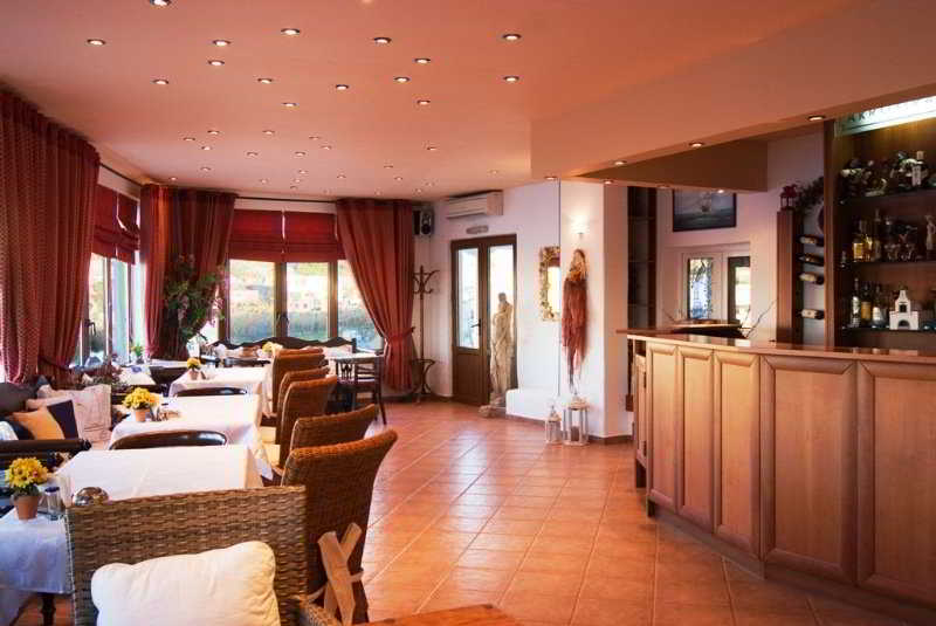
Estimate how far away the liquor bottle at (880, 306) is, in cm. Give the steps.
Edges: (879, 284), (878, 328)
True size ≈ 29.3 cm
Size in pixels = √((879 − 878)² + (328 − 284)²) = 44 px
Focal length ≈ 860 px
Depth = focal length × true size / size in pixels = 860 × 29.3 / 44 = 572.7 cm
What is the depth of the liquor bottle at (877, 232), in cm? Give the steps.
Edges: (878, 209), (877, 260)
True size ≈ 37.0 cm
Size in pixels = √((878 − 877)² + (260 − 209)²) = 51 px
Depth = focal length × true size / size in pixels = 860 × 37.0 / 51 = 623.9 cm
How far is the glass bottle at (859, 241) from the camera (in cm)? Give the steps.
Edges: (858, 221), (859, 262)
True size ≈ 27.5 cm
Size in pixels = √((859 − 858)² + (262 − 221)²) = 41 px
Depth = focal length × true size / size in pixels = 860 × 27.5 / 41 = 576.8 cm
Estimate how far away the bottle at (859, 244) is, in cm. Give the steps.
Edges: (859, 221), (859, 262)
True size ≈ 27.5 cm
Size in pixels = 262 − 221 = 41 px
Depth = focal length × true size / size in pixels = 860 × 27.5 / 41 = 576.8 cm
